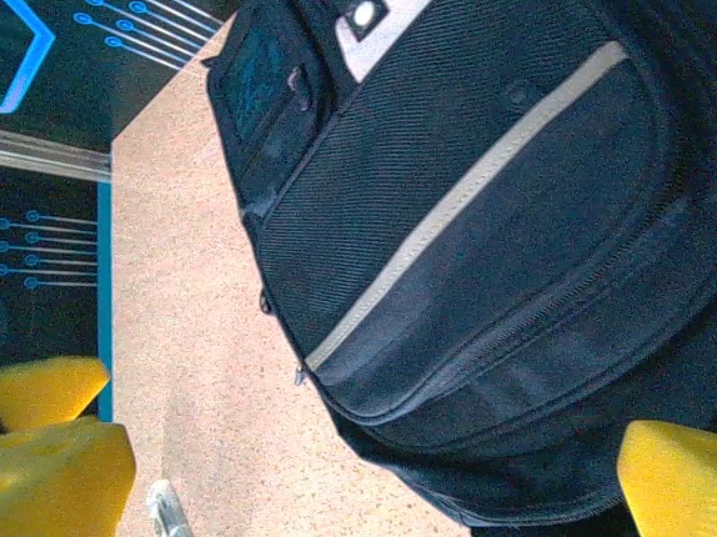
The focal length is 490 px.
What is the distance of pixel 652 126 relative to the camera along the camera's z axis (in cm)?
18.1

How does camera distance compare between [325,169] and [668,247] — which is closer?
[668,247]

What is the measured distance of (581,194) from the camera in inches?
7.58

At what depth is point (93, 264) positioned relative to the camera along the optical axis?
33.17 inches

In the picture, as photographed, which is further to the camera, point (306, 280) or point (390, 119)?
point (306, 280)

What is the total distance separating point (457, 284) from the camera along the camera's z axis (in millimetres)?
225

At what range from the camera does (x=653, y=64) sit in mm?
186

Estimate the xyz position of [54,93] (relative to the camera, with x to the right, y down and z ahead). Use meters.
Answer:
(-0.422, -0.243, 0.678)

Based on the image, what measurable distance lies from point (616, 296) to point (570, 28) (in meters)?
0.114

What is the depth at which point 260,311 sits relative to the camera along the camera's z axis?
0.481 meters

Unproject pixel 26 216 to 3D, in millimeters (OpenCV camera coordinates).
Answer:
(-532, -83, 787)

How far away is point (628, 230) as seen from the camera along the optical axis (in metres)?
0.182

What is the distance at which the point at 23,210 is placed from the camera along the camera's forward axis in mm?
784

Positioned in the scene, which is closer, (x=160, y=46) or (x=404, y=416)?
(x=404, y=416)

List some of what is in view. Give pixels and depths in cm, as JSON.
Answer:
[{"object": "backpack", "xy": [491, 249], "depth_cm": 21.4}]

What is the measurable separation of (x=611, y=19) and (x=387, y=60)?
0.374 ft

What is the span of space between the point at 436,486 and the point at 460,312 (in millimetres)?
98
